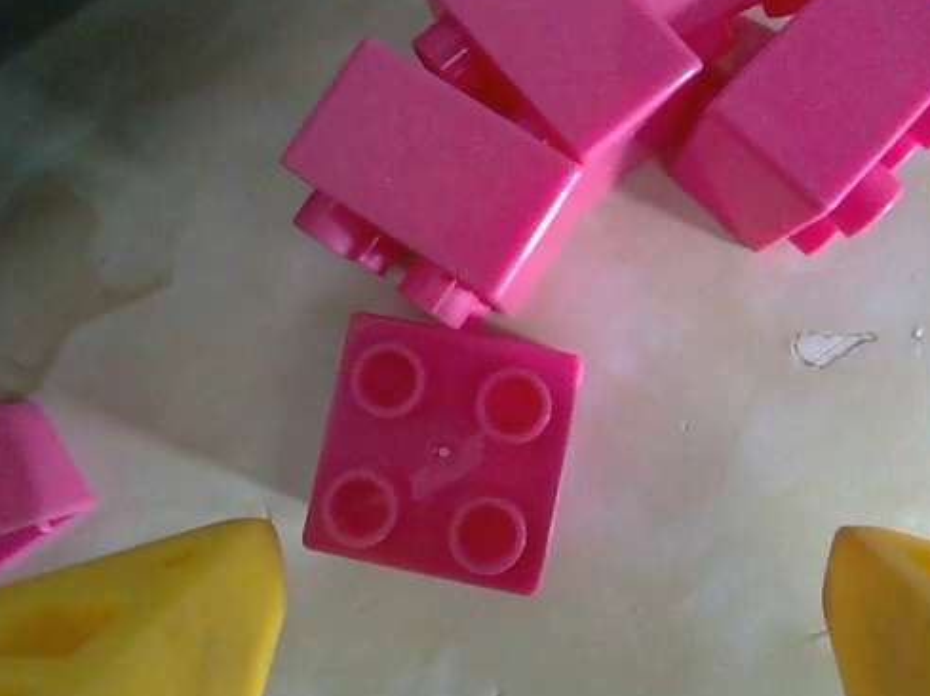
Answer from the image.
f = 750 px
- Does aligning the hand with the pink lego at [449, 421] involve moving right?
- No
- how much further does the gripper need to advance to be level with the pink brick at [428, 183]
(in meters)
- Roughly 0.015 meters ahead of the tips.
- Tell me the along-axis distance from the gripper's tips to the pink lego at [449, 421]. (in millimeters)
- 9 millimeters.
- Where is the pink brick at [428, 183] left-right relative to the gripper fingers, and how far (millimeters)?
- 15 millimeters left, more or less.
